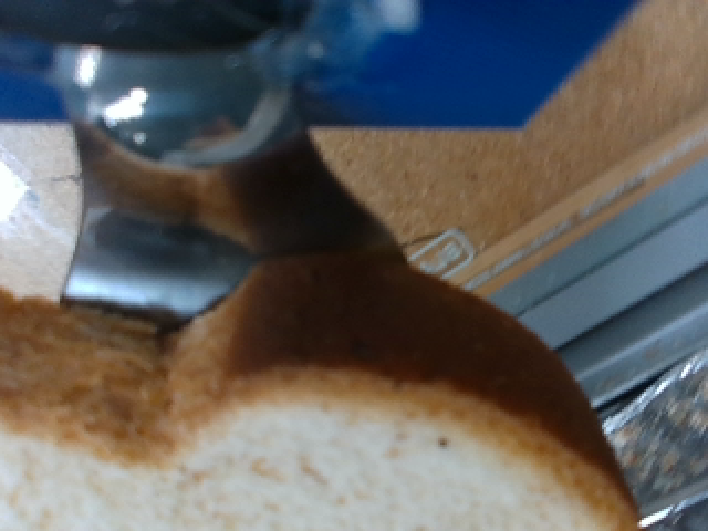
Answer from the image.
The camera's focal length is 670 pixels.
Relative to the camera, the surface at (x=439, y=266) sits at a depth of 26.4 centimetres.
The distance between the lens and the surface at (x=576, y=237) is 18.4 centimetres.
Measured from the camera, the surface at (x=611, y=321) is 18.6 centimetres away.
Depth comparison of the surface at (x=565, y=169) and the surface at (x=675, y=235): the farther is the surface at (x=565, y=169).
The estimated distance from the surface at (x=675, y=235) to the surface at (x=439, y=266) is 10.2 centimetres.
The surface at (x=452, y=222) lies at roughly 25.5 centimetres from the camera.
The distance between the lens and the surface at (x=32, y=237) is 27.2 centimetres.
